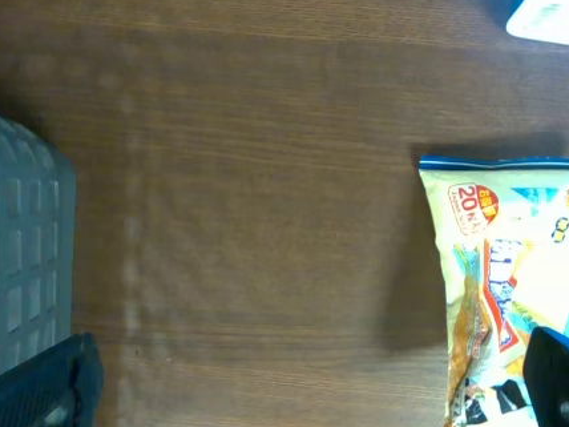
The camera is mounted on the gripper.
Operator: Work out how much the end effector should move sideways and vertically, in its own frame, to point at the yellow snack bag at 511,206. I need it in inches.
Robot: right 5.7 in / down 2.9 in
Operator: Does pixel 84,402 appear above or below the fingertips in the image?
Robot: below
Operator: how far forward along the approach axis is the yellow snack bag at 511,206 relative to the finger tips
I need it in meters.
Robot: 0.217 m
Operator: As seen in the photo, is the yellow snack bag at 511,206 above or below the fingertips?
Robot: above
